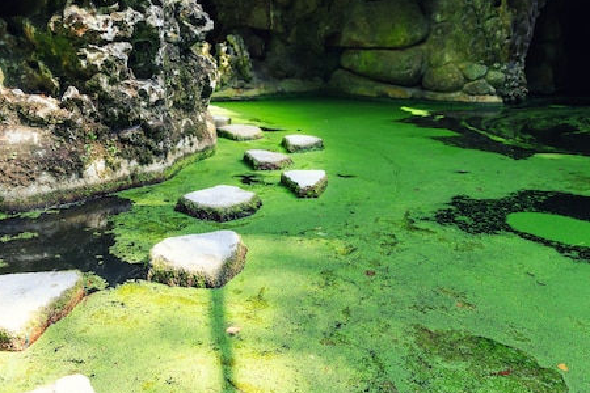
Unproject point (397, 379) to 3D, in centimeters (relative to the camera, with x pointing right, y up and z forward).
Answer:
(23, -41, 112)

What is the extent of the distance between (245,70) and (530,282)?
16.7 ft

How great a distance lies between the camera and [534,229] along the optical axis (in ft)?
6.64

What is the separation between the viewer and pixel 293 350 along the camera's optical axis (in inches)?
47.7

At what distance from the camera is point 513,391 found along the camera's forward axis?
3.57 ft

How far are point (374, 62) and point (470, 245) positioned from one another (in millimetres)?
4990

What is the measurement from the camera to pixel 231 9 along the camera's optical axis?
629 centimetres

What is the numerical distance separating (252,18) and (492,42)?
2.97m

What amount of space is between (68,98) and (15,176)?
42 cm

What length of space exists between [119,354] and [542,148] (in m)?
3.33

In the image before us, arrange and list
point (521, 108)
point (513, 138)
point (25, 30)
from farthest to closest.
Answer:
point (521, 108), point (513, 138), point (25, 30)

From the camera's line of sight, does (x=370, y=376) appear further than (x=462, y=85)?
No

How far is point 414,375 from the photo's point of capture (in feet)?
3.72

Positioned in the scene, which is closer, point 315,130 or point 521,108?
point 315,130

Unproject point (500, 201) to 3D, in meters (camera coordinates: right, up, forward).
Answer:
(0.98, -0.02, 2.38)

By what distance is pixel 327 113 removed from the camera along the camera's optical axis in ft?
16.4

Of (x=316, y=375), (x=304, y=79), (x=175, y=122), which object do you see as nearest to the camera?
(x=316, y=375)

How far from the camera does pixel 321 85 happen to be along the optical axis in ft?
22.9

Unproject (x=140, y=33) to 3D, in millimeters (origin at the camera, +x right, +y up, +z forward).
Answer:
(-737, 783, 2372)

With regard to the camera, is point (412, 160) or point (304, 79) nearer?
point (412, 160)

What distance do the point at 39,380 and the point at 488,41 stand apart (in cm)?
598

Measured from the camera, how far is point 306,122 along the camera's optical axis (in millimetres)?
4458

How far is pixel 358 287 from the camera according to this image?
60.1 inches
